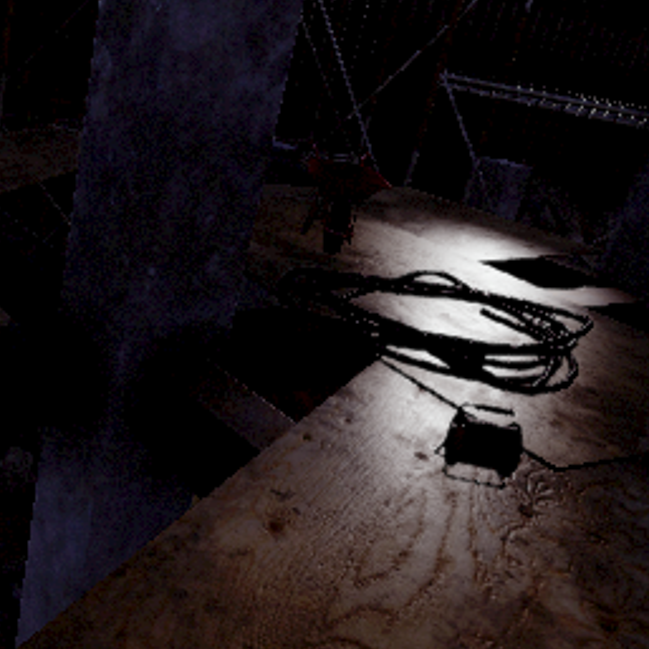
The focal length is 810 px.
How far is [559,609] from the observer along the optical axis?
2.58 m

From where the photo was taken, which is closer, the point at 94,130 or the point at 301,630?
the point at 301,630

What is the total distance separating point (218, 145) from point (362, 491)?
1533 mm

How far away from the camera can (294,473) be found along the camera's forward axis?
9.57 feet

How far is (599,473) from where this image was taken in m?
3.62

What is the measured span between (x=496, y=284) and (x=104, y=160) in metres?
3.44

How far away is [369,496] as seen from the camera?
291cm

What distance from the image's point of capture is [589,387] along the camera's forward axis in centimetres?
444

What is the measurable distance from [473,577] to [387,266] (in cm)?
350

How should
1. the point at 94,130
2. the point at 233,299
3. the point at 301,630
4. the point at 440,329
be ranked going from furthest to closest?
the point at 440,329 > the point at 233,299 > the point at 94,130 > the point at 301,630

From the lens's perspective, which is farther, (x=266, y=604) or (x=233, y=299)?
(x=233, y=299)

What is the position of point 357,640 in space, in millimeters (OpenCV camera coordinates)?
(77, 836, 2169)

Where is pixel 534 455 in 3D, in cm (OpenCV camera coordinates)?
(80, 53, 348)

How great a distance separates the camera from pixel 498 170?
1386cm

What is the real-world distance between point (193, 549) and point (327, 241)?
3.63 m

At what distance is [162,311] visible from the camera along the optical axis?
354cm

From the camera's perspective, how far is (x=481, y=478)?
3.28 meters

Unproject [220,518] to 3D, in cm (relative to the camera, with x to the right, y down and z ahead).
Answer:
(-33, 61, 251)

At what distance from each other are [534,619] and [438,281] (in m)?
3.52

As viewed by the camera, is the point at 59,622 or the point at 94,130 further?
the point at 94,130

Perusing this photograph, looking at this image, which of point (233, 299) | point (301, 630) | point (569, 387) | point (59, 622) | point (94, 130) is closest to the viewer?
point (59, 622)

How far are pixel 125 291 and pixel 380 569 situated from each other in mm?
1623

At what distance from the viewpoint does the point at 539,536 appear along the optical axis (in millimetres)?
2973
